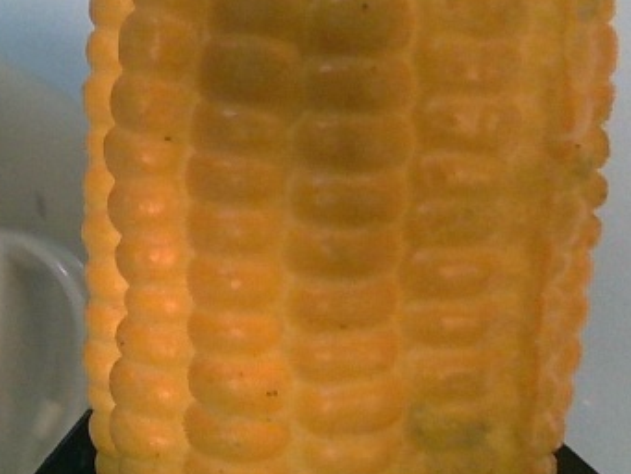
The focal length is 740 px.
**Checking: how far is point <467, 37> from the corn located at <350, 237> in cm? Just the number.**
1.9

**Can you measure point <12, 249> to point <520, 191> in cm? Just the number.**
15.4

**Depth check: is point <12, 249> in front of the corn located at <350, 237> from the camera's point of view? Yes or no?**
No

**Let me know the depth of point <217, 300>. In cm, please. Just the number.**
6.4

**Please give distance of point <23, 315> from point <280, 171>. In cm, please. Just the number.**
14.6

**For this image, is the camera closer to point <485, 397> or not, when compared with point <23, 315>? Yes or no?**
Yes

